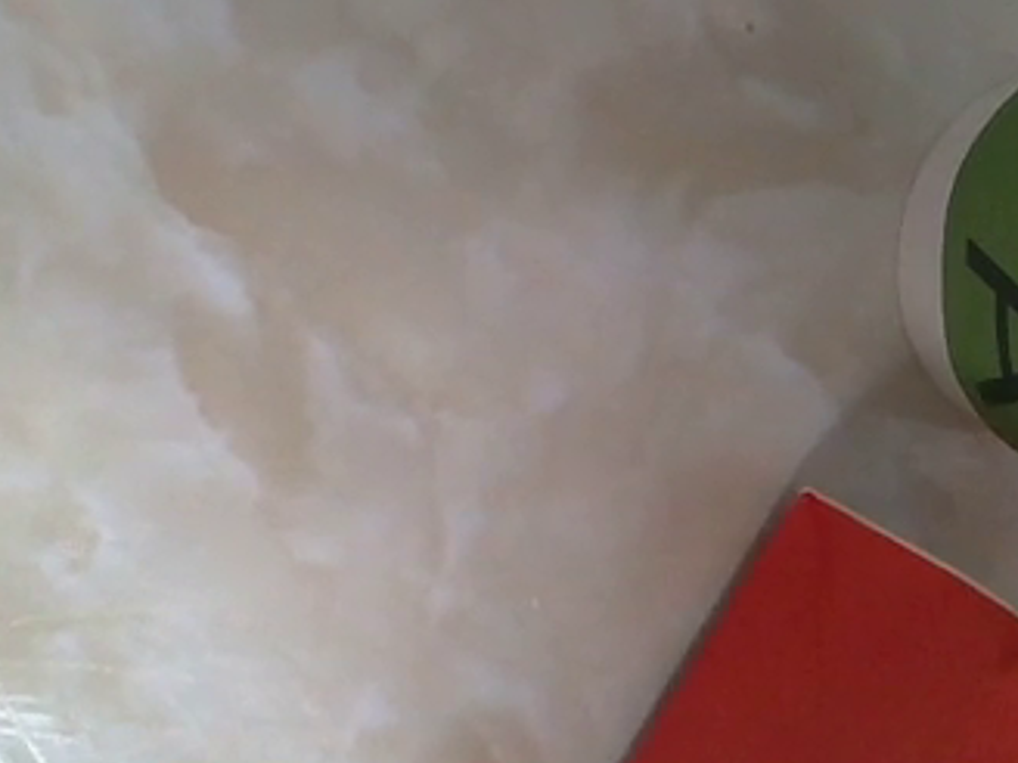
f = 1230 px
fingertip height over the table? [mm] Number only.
79

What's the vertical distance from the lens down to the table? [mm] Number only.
166

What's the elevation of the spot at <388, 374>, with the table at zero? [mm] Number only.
0

